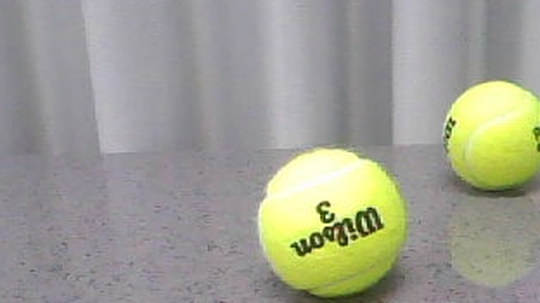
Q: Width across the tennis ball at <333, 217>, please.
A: Around 6.6 centimeters across.
